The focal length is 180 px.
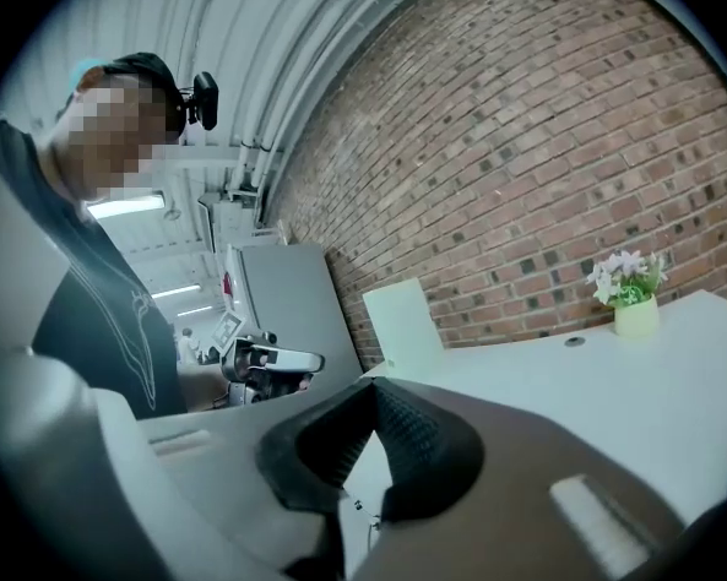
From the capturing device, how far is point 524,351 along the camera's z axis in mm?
434

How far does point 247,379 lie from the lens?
229 mm

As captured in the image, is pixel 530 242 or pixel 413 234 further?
pixel 413 234

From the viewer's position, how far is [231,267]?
85.8 centimetres

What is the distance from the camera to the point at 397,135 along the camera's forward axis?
26.32 inches

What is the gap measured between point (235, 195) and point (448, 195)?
218.4 centimetres

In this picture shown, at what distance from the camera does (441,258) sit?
0.676 meters

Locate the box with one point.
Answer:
[403,322]

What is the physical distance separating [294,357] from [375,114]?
1094mm

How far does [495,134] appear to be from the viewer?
1.340 feet

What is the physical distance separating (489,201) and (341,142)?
92.0cm

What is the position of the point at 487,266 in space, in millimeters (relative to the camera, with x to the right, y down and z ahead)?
(421, -80, 555)

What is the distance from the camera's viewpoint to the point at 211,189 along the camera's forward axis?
5.681ft

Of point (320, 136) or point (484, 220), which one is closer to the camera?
point (484, 220)

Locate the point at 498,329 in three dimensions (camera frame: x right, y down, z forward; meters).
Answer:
(0.477, 0.141, 0.562)

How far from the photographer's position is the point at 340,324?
3.706 feet

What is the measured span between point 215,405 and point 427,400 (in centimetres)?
31.5

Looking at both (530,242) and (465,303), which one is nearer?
(530,242)
